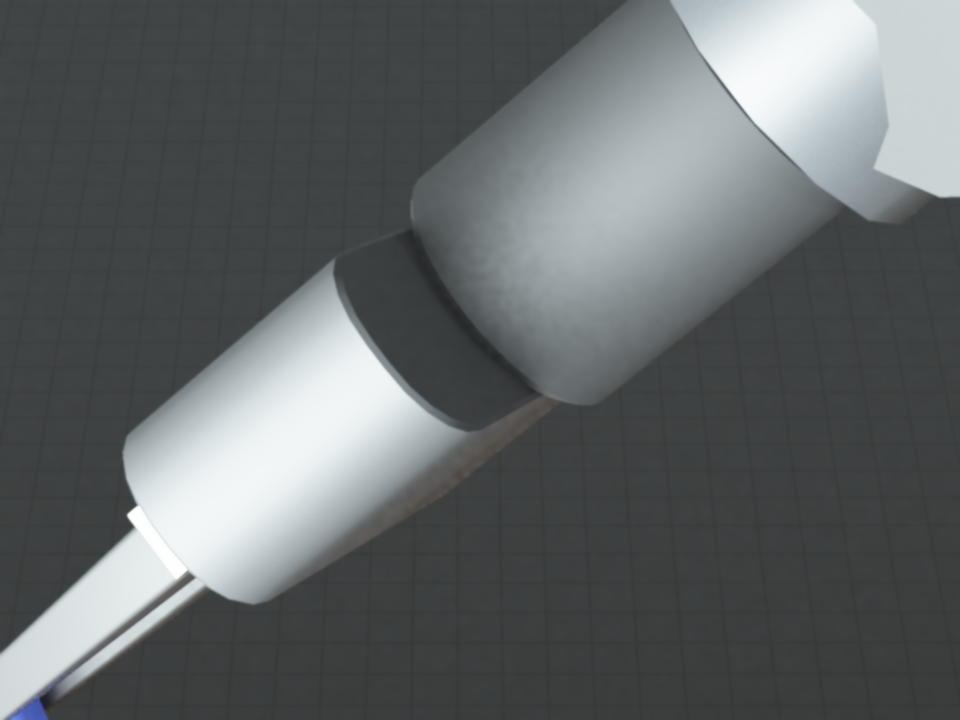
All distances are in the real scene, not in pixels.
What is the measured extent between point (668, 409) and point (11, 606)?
2.019 feet

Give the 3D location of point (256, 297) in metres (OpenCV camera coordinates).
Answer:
(-0.209, -0.058, 2.955)

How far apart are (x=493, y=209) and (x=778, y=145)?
0.060 metres

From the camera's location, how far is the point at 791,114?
570mm

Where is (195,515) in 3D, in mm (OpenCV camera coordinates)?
(-53, 29, 591)

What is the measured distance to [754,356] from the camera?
2.887 meters

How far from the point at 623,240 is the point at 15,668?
0.517 ft

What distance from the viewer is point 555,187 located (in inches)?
23.46

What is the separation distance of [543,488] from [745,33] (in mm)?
2176

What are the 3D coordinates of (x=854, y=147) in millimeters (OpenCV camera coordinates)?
(68, -38, 572)

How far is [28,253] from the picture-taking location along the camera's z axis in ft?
9.871

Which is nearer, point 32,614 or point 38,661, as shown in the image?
point 38,661

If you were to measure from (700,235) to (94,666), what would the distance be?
0.193m

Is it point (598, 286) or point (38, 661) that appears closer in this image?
point (598, 286)

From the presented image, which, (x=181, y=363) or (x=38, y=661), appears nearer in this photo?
(x=38, y=661)

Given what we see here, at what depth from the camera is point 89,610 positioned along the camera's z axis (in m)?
0.632

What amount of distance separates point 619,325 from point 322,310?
0.201 ft

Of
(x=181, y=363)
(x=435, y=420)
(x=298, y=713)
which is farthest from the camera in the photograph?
(x=181, y=363)

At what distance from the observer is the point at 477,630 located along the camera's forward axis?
2.595m

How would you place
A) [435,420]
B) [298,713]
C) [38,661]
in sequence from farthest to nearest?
1. [298,713]
2. [38,661]
3. [435,420]

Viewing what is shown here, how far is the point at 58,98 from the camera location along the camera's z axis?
322.1 centimetres

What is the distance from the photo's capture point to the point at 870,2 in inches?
21.99

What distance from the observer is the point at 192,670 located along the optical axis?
255.6 cm
